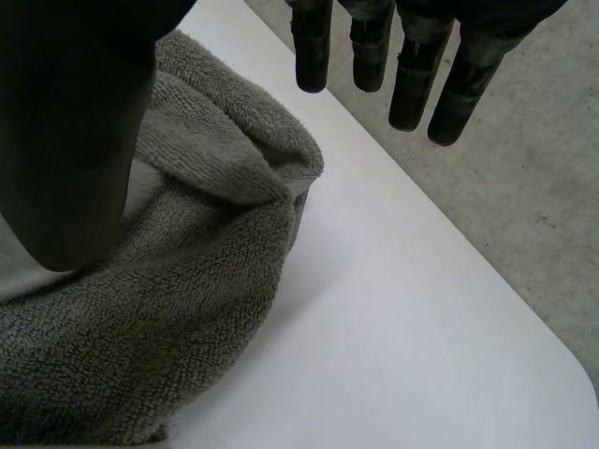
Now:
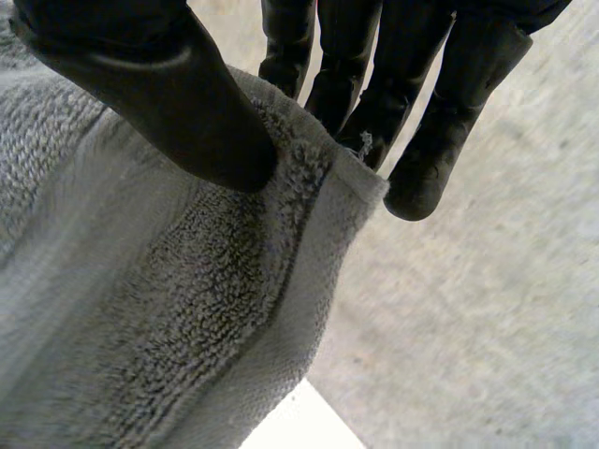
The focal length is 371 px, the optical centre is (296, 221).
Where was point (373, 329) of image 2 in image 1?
[573, 179]
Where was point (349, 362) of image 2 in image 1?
[531, 221]
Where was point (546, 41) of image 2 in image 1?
out of view
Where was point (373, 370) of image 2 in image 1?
[565, 230]
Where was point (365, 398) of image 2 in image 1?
[547, 262]
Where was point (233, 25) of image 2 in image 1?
out of view
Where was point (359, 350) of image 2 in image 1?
[548, 206]
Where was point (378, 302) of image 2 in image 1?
[587, 143]
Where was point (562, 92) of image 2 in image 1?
out of view
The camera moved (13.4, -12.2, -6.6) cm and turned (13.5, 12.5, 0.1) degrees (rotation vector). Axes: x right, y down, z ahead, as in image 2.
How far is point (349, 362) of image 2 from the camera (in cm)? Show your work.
Same point in image 1: (531, 221)
Lens distortion: small
Corrected for the turn = (531, 221) rotated by (-13.5, -12.5, -0.1) degrees = (434, 305)
Disparity in x = 434 - 349 = 85 px
Pixels from centre = 434 - 296 = 138 px
Depth = (focal length · move right - pixels from centre · move ahead) / disparity = (371 · 13.4 - 138 · (-6.6)) / 85 = (4971.4 - (-910.8)) / 85 = 5882.2 / 85 = 69.2 cm
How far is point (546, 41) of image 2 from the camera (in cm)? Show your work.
Same point in image 1: out of view, so can't triangulate
Depth by eye ≈ 54.1 cm
